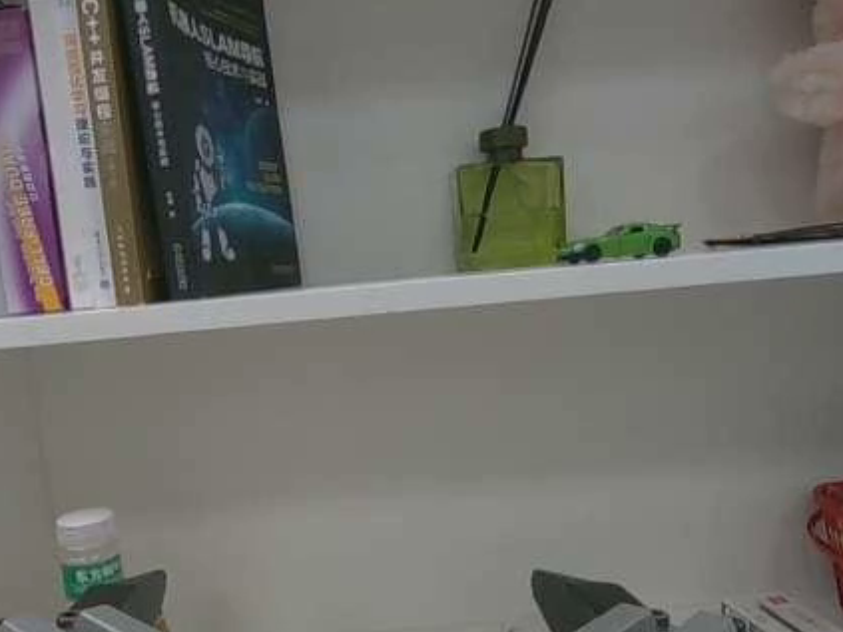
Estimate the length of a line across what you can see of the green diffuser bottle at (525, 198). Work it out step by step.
Actual span ≈ 8.9 cm
Opposite edges: (457, 198), (564, 198)
Span in pixels = 564 - 457 = 107 px
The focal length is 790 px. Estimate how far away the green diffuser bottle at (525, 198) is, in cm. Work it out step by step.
Distance = focal length × actual span / span in pixels = 790 × 8.9 / 107 = 65.7 cm
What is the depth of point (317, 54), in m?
0.674
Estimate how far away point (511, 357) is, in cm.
72.0
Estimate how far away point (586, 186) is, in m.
0.696
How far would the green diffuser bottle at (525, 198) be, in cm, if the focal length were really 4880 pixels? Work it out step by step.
Distance = focal length × actual span / span in pixels = 4880 × 8.9 / 107 = 405.9 cm
